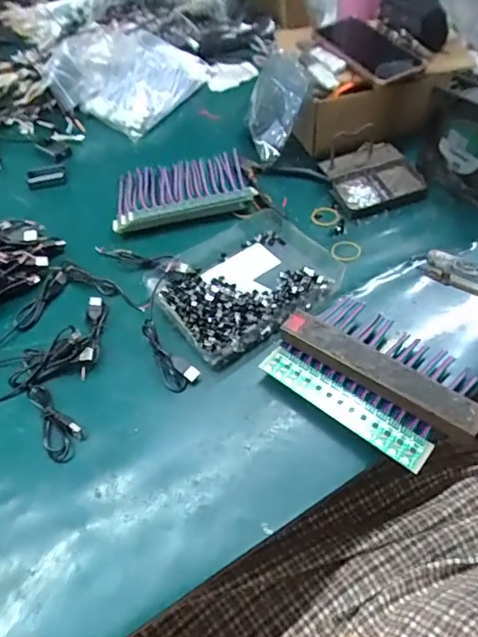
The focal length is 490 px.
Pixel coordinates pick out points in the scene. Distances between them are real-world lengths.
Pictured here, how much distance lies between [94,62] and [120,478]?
0.658 meters

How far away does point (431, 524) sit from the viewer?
46.1cm

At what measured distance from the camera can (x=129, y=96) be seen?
771 millimetres

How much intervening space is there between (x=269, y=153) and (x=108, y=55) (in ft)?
1.126

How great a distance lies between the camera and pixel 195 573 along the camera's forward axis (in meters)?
0.375

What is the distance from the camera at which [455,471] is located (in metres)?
0.500

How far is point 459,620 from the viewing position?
349 mm

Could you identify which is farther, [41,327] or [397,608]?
[41,327]

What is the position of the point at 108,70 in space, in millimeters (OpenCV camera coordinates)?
(-211, -400, 789)

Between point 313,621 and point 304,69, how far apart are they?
0.647 metres

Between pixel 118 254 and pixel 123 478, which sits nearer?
pixel 123 478

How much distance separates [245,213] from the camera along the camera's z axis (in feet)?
2.113

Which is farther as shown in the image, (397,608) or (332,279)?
(332,279)

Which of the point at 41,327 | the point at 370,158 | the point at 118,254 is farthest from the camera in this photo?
the point at 370,158

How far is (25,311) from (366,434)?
37.9 centimetres

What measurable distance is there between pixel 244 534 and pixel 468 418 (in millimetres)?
206

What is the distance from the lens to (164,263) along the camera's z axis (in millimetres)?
579

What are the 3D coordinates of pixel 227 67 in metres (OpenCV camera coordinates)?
(-0.019, -0.431, 0.843)

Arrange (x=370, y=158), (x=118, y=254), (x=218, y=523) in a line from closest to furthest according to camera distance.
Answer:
(x=218, y=523)
(x=118, y=254)
(x=370, y=158)

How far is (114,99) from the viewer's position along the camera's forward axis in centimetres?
77.6

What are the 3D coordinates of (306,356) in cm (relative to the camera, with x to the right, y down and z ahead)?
(6.5, 3.7, 47.3)

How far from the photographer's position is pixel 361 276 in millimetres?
553

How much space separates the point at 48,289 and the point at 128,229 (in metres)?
0.124
